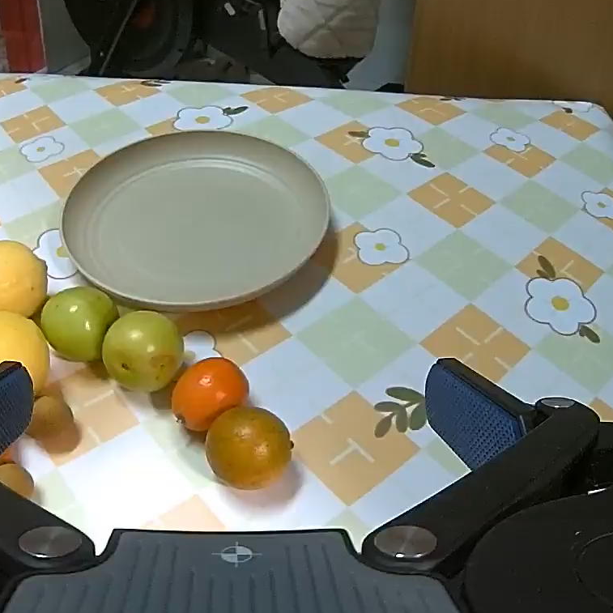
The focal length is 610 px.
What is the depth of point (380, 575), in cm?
5.3
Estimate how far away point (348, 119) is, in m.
0.57
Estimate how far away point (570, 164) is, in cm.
51.2
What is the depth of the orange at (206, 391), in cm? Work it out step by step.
Actual size ≈ 4.4 cm
Edges: (175, 415), (238, 367)
Size in the image = sqrt((238 - 175)^2 + (415 - 367)^2) = 79 px
Depth = focal length * actual size / size in the image = 610 * 4.4 / 79 = 34.0 cm
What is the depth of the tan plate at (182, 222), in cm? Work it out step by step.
Actual size ≈ 19.6 cm
Edges: (61, 220), (329, 220)
Size in the image = 329 - 61 = 268 px
Depth = focal length * actual size / size in the image = 610 * 19.6 / 268 = 44.6 cm
